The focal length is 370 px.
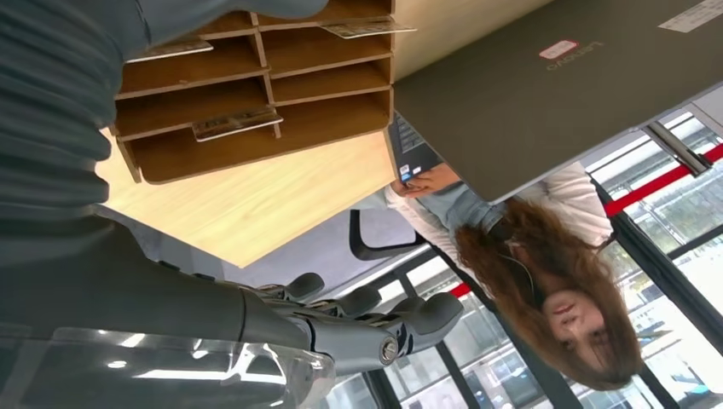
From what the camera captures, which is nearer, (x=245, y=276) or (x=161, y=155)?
(x=161, y=155)

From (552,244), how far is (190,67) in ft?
2.79

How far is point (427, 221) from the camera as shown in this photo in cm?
107.2

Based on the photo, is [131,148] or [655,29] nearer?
[131,148]

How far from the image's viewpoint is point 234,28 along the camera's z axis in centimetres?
23.1

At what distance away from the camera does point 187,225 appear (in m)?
0.53

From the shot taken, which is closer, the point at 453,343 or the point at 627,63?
the point at 627,63

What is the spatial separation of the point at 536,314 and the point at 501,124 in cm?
63.3

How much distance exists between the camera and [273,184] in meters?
0.55

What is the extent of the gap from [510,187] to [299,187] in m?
0.36

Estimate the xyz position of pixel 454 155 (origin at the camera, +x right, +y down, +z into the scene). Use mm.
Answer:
(87, -50, 342)

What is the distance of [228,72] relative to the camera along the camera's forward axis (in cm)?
24.3

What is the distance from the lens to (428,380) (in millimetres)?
2582

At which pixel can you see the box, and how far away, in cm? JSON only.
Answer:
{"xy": [257, 95], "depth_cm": 26.9}

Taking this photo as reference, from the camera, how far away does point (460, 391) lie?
8.174ft

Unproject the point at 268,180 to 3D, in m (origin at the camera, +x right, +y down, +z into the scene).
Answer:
(-0.135, -0.042, 0.534)

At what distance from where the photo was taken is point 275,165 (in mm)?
515

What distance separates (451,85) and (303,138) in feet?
0.72
